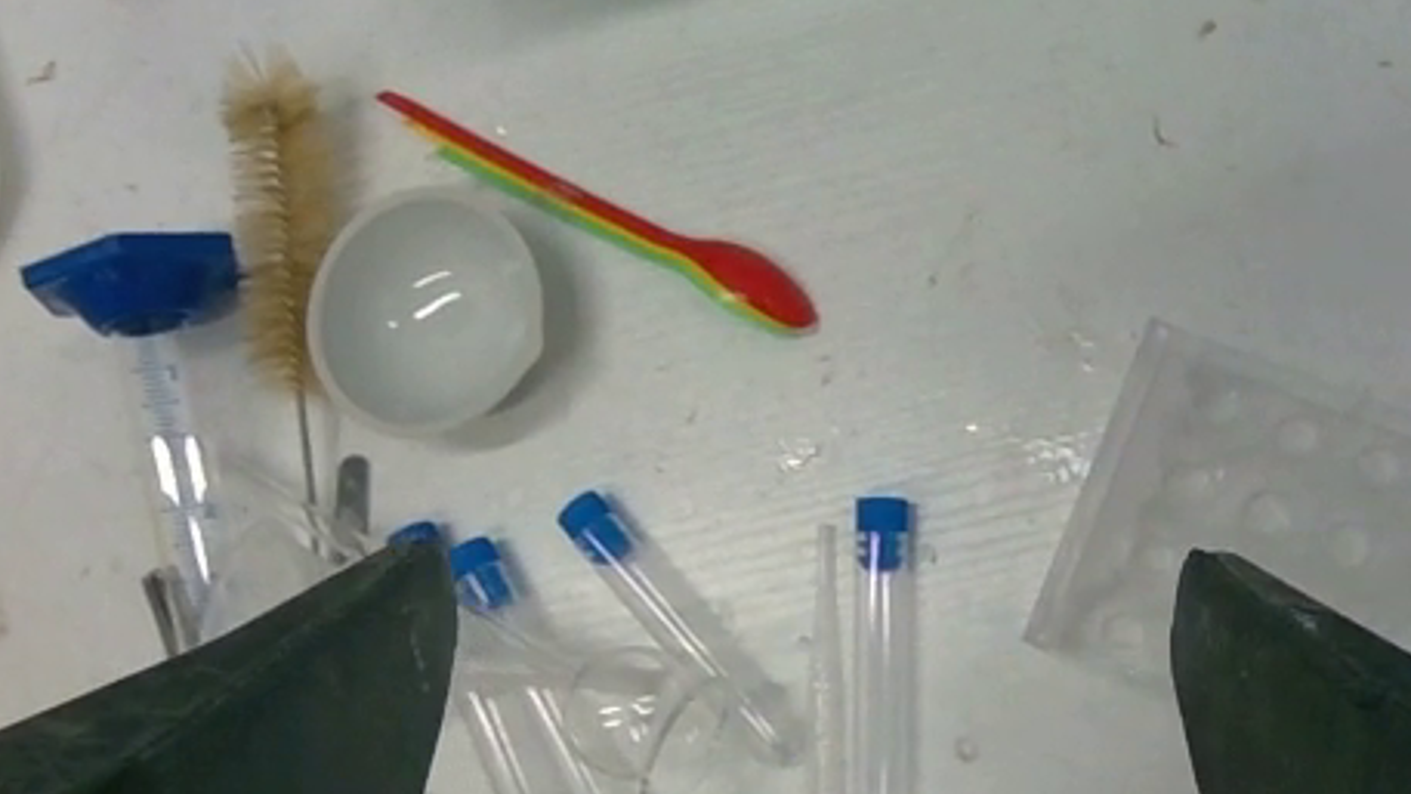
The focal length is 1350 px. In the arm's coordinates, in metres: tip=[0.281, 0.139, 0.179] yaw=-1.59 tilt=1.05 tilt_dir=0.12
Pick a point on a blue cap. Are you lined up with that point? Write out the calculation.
Blue cap: pixel (140, 282)
Going straight down, the gripper lands at: (998, 596)
Offset right in the picture ≈ -0.217 m
Offset up in the picture ≈ 0.080 m
Picture right, in the arm's axes = (cos(yaw), sin(yaw)) = (cos(-1.59), sin(-1.59)) = (-0.019, -1.000)
Picture up, in the arm's axes = (-sin(yaw), cos(yaw)) = (1.000, -0.019)
Move = offset right × picture right + offset up × picture up = -0.217 × (-0.019, -1.000) + 0.080 × (1.000, -0.019) = (0.084, 0.215) m
Goal = tip + move = (0.281, 0.139) + (0.084, 0.215) = (0.365, 0.354) m
Distance to move = √(0.084² + 0.215²) = 0.231 m
Lined up (within 0.02 m)? 0.231 ≥ 0.02, so no
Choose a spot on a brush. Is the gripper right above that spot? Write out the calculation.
Brush: pixel (270, 100)
Going straight down, the gripper lands at: (998, 596)
Offset right in the picture ≈ -0.192 m
Offset up in the picture ≈ 0.133 m
Picture right, in the arm's axes = (cos(yaw), sin(yaw)) = (cos(-1.59), sin(-1.59)) = (-0.019, -1.000)
Picture up, in the arm's axes = (-sin(yaw), cos(yaw)) = (1.000, -0.019)
Move = offset right × picture right + offset up × picture up = -0.192 × (-0.019, -1.000) + 0.133 × (1.000, -0.019) = (0.137, 0.189) m
Goal = tip + move = (0.281, 0.139) + (0.137, 0.189) = (0.418, 0.328) m
Distance to move = √(0.137² + 0.189²) = 0.233 m
Lined up (within 0.02 m)? 0.233 ≥ 0.02, so no
